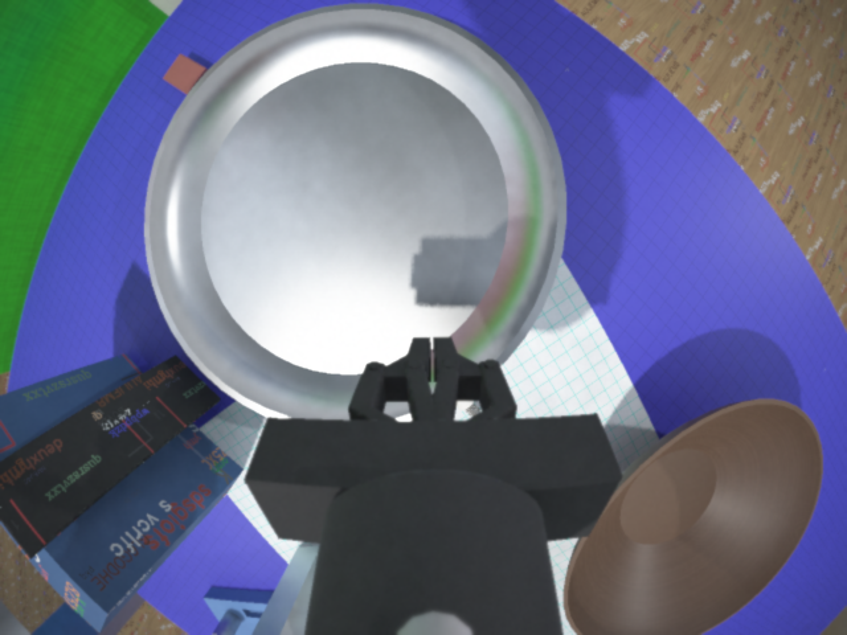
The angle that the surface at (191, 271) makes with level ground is 36°.
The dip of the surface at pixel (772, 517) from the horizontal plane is 51°.
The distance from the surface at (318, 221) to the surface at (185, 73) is 6.3 inches.
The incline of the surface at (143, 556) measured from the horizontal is 90°.
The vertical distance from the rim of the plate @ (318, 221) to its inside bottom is 1.2 inches.
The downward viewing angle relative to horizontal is 81°.
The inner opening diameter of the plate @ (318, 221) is 9.7 inches.
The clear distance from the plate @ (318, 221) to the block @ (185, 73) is 1.1 inches.
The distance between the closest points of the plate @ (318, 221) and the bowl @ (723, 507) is 3.6 inches.
